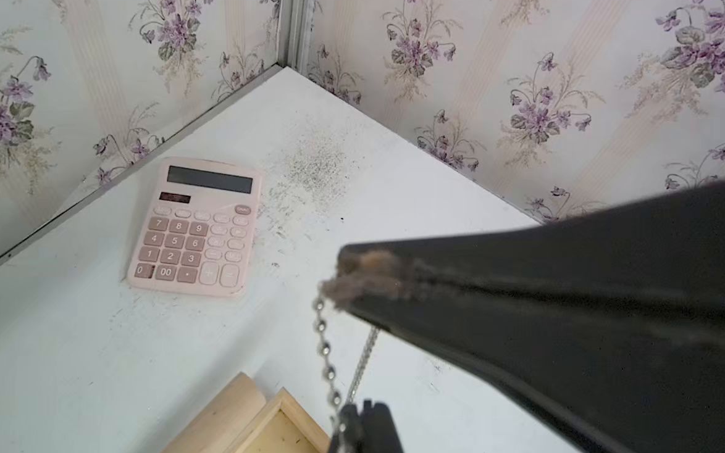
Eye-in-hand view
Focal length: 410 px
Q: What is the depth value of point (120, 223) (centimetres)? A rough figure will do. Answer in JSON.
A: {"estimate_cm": 48}
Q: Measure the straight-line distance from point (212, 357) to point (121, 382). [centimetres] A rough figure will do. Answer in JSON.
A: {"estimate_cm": 8}
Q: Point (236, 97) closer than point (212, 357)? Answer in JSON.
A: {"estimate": false}
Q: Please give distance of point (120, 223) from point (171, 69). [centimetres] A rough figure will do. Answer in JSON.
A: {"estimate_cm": 20}
